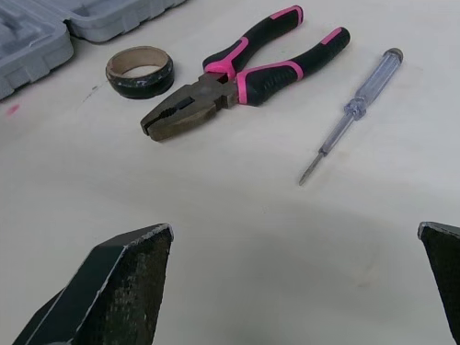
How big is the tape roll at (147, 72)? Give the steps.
Actual size ≈ 4.1 cm
Opposite edges: (106, 72), (173, 72)
Size in the image = 173 - 106 = 67 px
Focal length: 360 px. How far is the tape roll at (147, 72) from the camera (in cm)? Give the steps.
Depth = focal length × actual size / size in the image = 360 × 4.1 / 67 = 22.0 cm
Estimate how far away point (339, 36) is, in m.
0.243
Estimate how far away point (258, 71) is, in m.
0.216
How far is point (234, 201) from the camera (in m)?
0.178
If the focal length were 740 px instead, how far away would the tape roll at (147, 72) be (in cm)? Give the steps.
Depth = focal length × actual size / size in the image = 740 × 4.1 / 67 = 45.3 cm
